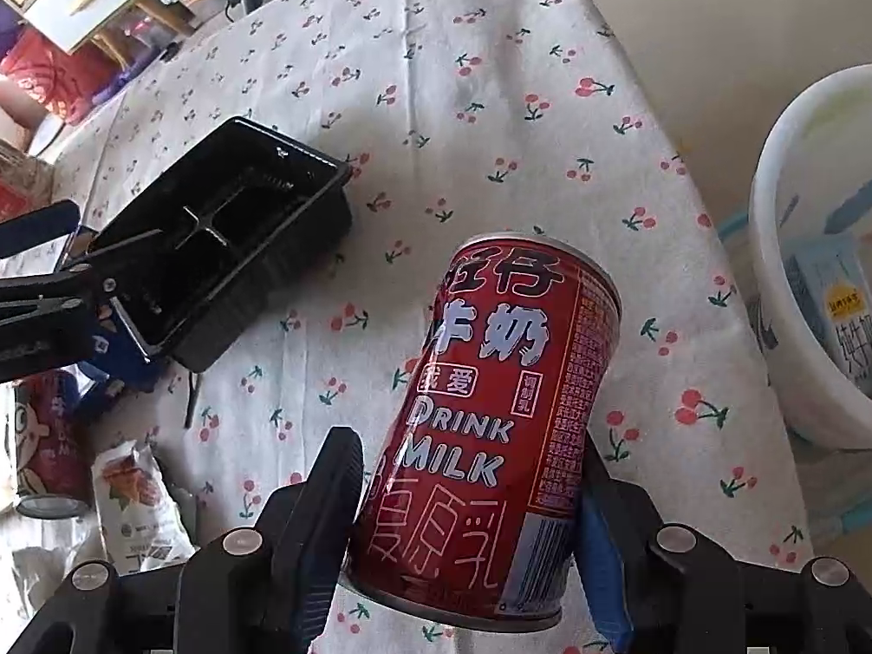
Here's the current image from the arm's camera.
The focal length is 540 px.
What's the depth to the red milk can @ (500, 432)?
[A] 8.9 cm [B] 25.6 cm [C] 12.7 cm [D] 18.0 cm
[A] 8.9 cm

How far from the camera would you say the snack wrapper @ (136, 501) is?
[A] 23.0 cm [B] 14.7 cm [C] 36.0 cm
[A] 23.0 cm

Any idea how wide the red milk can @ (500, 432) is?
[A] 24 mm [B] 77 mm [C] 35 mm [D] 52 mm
[C] 35 mm

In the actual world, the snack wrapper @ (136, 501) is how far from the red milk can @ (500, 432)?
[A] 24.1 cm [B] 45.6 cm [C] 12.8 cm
[A] 24.1 cm

